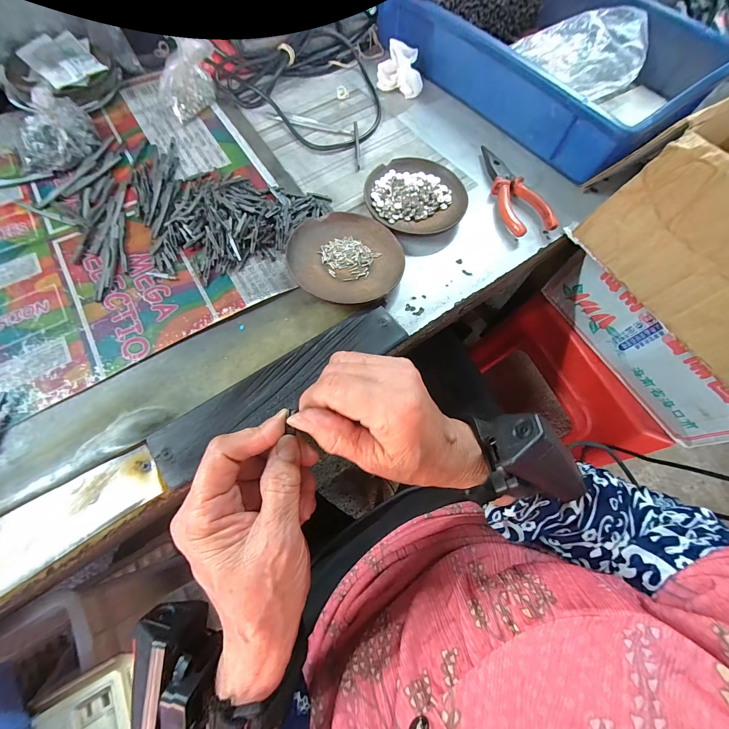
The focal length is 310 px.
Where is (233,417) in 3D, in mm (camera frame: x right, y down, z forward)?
(-106, 43, 249)

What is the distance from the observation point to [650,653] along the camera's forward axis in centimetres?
13.7

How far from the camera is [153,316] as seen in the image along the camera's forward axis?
29.0cm

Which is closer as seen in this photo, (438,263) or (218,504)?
(218,504)

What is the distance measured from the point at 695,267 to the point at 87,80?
2.334 feet

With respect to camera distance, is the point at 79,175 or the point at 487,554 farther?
the point at 79,175

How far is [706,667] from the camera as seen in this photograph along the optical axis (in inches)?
5.11

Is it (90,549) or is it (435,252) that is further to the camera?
(435,252)

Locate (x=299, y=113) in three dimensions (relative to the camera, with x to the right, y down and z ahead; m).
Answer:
(-0.088, -0.336, 0.411)

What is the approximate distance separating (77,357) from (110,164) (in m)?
0.243

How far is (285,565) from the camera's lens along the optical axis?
0.153m

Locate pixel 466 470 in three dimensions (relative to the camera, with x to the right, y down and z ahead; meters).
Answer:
(0.067, 0.070, 0.201)

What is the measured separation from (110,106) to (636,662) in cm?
70.1

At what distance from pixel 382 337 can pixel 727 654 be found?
25.6 centimetres

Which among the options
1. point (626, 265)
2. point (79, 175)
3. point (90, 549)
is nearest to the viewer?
point (90, 549)

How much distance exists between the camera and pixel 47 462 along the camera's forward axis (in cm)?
23.5

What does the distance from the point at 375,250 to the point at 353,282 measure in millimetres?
47

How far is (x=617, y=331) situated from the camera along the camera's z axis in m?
0.397

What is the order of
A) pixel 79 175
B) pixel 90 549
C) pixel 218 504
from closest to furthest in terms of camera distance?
pixel 218 504
pixel 90 549
pixel 79 175

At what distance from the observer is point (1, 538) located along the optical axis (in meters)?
0.215

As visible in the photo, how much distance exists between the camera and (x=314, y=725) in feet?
0.692

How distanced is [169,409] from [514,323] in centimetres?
58.5

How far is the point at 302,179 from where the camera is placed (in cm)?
36.9
